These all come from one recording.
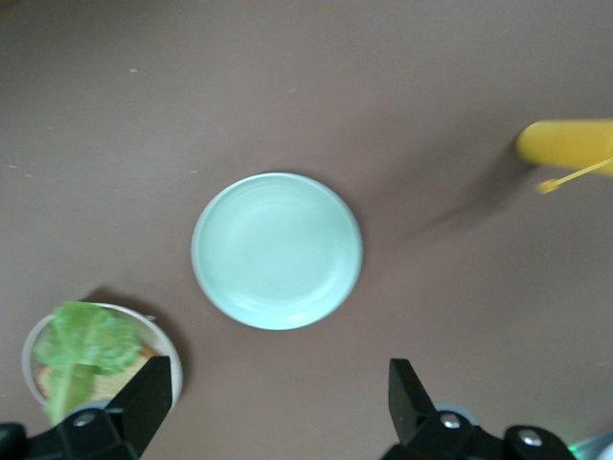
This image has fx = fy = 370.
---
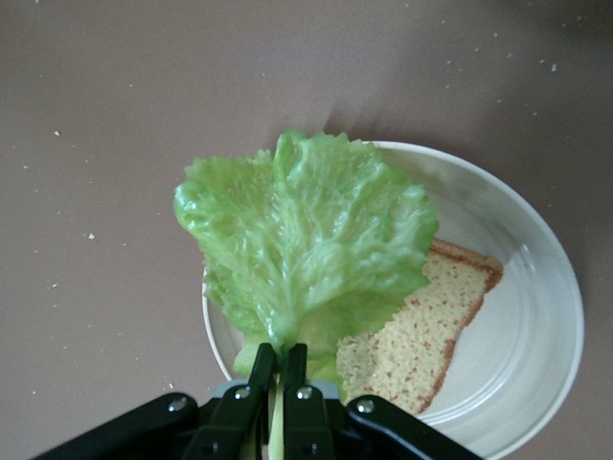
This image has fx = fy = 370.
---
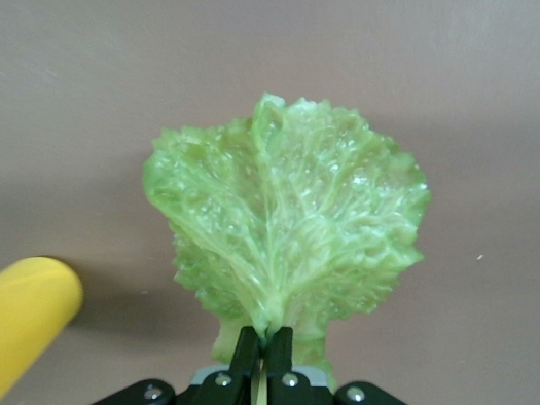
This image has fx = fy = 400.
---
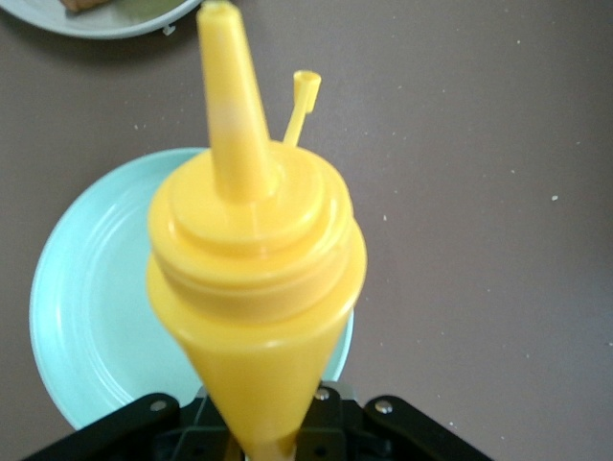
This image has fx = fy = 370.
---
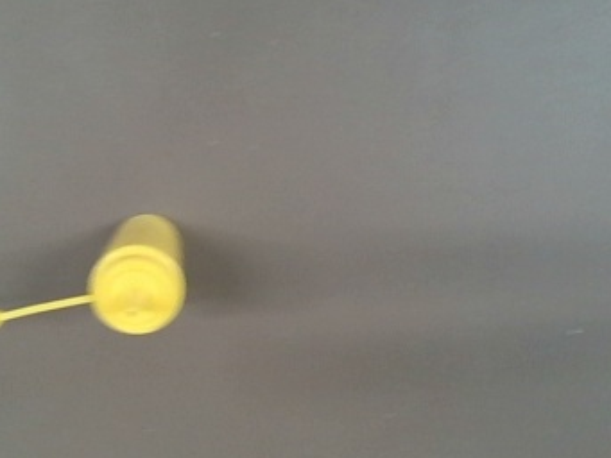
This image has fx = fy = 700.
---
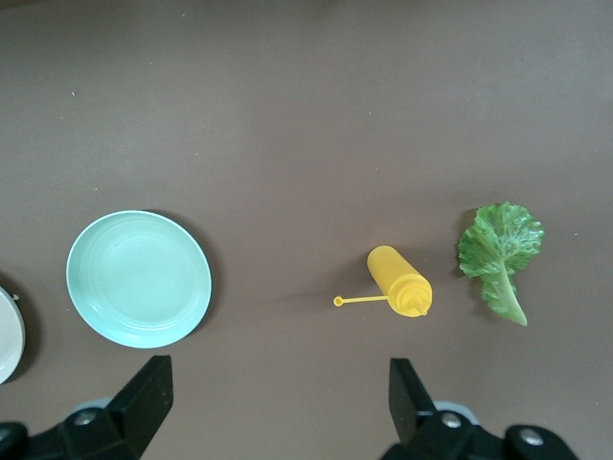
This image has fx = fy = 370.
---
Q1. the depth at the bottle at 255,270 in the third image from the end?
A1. Approx. 7.0 cm.

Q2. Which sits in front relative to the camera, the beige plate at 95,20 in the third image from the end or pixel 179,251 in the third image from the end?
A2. Pixel 179,251 in the third image from the end.

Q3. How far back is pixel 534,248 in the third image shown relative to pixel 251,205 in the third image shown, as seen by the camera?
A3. Approx. 9.8 cm.

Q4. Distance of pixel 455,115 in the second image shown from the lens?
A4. Approx. 18.4 cm.

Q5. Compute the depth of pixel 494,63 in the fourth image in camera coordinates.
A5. Approx. 27.3 cm.

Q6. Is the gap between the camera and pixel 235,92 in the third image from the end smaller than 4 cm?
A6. No.

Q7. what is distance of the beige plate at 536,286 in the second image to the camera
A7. Approx. 17.7 cm.

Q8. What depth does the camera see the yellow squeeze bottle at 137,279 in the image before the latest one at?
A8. Approx. 34.0 cm.

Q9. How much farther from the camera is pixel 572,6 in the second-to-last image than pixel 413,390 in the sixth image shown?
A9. 39.0 cm.

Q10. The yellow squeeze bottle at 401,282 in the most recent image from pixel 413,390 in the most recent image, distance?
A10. Approx. 28.0 cm.

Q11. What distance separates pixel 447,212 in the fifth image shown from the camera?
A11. Approx. 51.7 cm.

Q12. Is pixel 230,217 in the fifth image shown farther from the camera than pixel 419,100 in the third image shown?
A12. Yes.

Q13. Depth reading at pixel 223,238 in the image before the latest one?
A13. Approx. 49.3 cm.

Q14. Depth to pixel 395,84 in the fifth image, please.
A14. Approx. 49.8 cm.

